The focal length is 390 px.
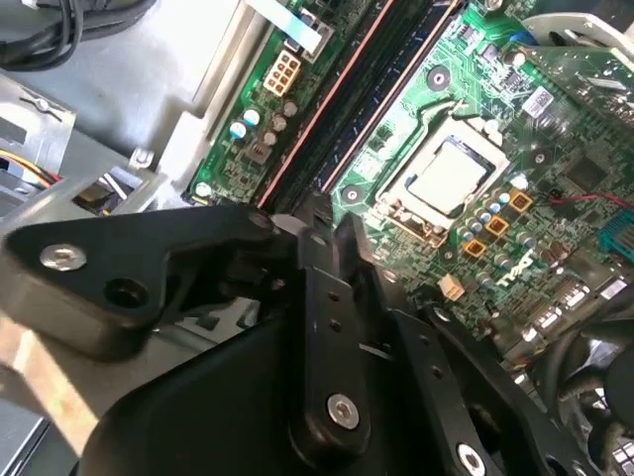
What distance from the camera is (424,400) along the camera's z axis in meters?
0.072

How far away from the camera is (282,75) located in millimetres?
184

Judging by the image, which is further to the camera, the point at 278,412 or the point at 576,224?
the point at 576,224

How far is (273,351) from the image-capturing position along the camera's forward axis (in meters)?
0.077

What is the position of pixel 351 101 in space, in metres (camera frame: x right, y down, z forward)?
(0.017, -0.067, 0.194)

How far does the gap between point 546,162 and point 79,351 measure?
0.237m

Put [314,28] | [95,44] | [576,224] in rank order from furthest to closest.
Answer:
[576,224]
[95,44]
[314,28]

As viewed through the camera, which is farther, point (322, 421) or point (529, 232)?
point (529, 232)

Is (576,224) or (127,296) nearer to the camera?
(127,296)

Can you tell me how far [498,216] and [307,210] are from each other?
5.52 inches

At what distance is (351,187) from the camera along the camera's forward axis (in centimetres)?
22.4

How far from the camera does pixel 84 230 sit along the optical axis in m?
0.074

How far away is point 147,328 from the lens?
2.58 inches

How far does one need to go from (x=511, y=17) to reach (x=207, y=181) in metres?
0.174

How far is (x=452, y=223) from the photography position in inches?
9.12

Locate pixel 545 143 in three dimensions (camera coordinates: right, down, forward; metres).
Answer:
(0.126, -0.052, 0.213)

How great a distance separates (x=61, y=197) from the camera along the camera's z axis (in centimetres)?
16.9

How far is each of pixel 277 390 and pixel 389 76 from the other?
0.152 metres

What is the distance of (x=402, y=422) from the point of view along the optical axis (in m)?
0.074

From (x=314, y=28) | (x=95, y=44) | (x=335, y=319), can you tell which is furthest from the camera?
(x=95, y=44)

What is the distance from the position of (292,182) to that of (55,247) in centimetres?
15.3

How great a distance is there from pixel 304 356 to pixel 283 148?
15.1cm

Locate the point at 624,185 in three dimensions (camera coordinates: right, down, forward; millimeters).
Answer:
(180, -30, 226)
